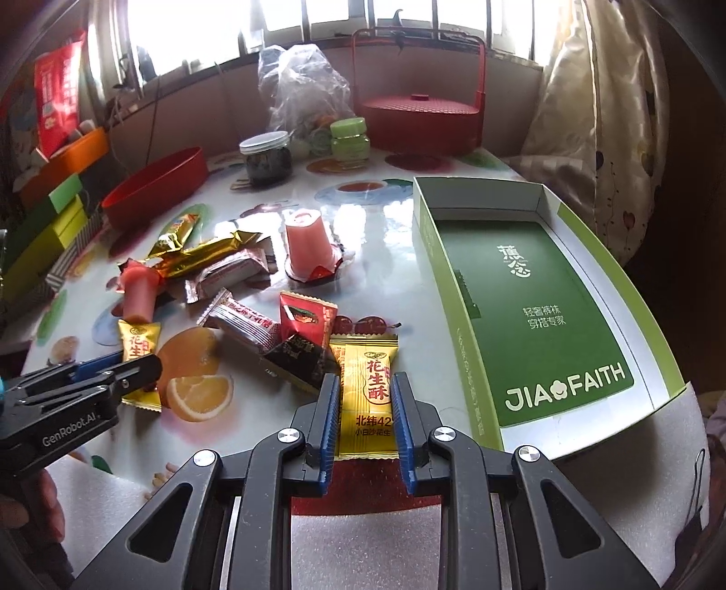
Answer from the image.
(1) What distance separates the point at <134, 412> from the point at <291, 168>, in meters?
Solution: 0.357 meters
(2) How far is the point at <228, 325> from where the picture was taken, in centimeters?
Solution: 16.0 centimeters
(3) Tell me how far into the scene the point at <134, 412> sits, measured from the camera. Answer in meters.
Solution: 0.138 meters
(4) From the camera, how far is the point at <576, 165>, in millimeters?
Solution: 414 millimeters
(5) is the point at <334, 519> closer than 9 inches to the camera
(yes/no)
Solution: Yes
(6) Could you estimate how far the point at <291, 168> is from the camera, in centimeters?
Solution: 35.6 centimeters
